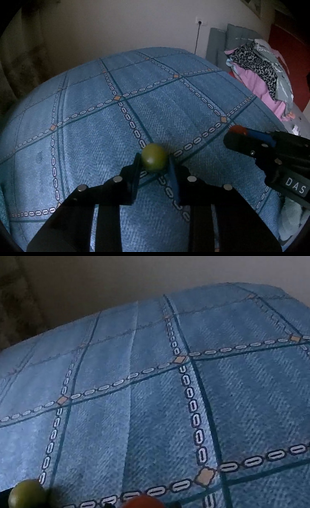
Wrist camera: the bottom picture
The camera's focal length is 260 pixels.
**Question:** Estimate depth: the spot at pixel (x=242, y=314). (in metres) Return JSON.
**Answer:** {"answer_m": 0.306}

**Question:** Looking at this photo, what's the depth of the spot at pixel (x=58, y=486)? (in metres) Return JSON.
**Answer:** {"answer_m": 0.171}

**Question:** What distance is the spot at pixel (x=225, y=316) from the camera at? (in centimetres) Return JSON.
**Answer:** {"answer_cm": 31.2}

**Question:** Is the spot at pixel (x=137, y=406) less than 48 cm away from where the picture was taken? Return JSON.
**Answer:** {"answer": true}

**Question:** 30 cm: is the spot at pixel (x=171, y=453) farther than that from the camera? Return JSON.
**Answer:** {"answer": false}

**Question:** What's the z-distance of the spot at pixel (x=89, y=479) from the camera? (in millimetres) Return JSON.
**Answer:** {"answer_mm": 169}

